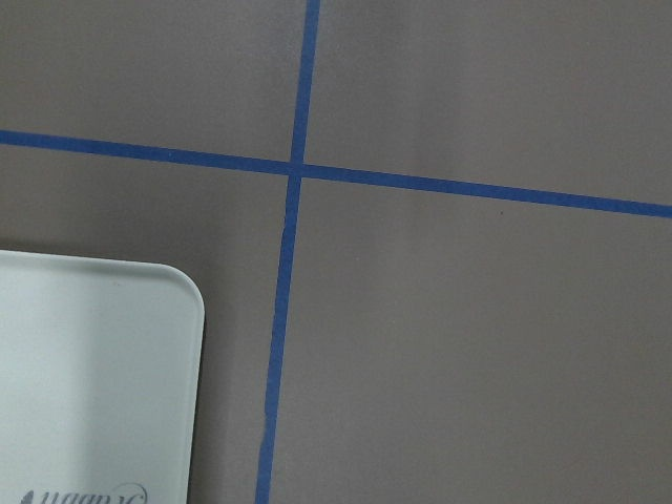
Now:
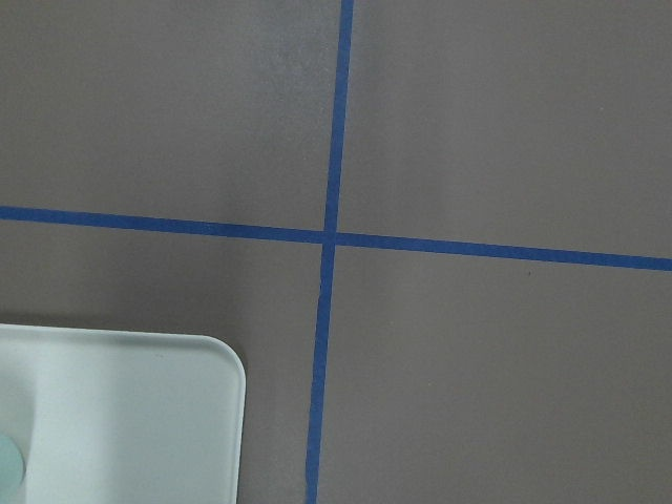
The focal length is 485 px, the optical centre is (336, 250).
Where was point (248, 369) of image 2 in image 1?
[208, 301]
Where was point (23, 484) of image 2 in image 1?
out of view
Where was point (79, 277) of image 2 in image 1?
[34, 202]
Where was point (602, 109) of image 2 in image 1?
[589, 44]
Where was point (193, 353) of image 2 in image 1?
[152, 283]
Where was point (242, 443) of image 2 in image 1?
[201, 374]
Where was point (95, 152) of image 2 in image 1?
[50, 71]
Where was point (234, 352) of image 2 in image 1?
[193, 282]
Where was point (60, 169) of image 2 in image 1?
[14, 88]
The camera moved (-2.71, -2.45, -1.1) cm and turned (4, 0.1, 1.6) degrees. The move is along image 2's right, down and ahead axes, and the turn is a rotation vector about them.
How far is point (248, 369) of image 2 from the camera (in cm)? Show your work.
Same point in image 1: (208, 301)
Lens distortion: small
With the camera's turn undone = (208, 301) rotated by (-4, -0.1, -1.6) degrees = (208, 339)
Shift in x = 208 - 248 = -40 px
Pixels from centre = 208 - 336 = -128 px
Depth = (focal length × move right - pixels from centre × move ahead) / shift = (485 × (-2.71) - (-128) × (-1.1)) / (-40) = (-1314.35 - 140.8) / (-40) = -1455.15 / (-40) = 36.4 cm
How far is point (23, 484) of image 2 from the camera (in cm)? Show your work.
Same point in image 1: out of view, so can't triangulate
Estimated depth ≈ 34.5 cm
